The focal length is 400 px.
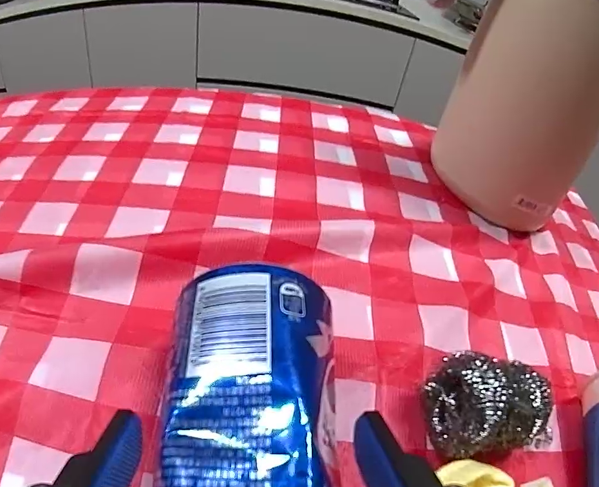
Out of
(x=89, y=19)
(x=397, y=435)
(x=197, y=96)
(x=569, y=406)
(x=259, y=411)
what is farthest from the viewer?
(x=89, y=19)

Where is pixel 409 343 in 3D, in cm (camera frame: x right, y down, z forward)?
(6.1, 5.2, 20.4)

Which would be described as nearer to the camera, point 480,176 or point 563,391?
point 563,391

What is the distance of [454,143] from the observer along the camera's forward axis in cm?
30.0

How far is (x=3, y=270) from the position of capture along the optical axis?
0.17m

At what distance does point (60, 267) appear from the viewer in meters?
0.18

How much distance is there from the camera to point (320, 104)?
1.280ft

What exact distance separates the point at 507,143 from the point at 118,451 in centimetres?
30.1

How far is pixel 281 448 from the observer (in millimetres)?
97

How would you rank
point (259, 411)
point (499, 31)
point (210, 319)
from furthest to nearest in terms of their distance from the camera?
point (499, 31) → point (210, 319) → point (259, 411)

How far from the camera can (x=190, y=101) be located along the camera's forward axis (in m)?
0.35

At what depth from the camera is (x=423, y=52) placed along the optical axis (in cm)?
134.3

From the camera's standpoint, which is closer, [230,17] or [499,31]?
[499,31]

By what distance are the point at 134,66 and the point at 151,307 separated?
1484mm

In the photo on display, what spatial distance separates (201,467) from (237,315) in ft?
0.16

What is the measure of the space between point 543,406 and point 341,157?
0.779ft

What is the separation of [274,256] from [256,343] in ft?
0.36

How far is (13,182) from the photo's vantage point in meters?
0.24

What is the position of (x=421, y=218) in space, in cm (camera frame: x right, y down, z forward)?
(9.1, -2.1, 28.5)

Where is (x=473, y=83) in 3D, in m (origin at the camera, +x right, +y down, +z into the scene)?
(0.136, -0.128, 0.267)

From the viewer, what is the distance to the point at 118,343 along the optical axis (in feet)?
0.56

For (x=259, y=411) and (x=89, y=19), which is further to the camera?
(x=89, y=19)

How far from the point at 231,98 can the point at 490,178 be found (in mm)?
247
